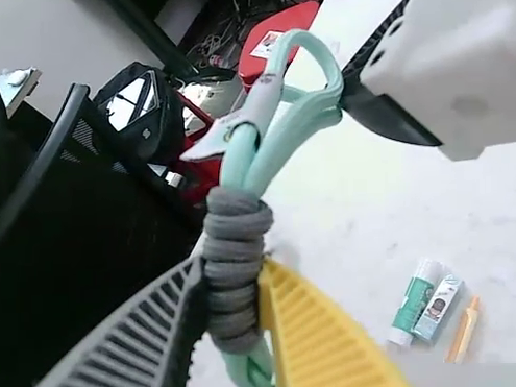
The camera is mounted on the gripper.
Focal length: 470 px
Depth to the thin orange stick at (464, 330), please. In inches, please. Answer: 15in
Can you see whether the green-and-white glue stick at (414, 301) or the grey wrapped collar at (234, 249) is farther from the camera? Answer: the green-and-white glue stick
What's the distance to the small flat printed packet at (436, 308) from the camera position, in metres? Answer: 0.39m
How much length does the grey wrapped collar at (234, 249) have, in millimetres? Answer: 43mm
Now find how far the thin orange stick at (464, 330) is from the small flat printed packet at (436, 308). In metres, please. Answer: 0.03m
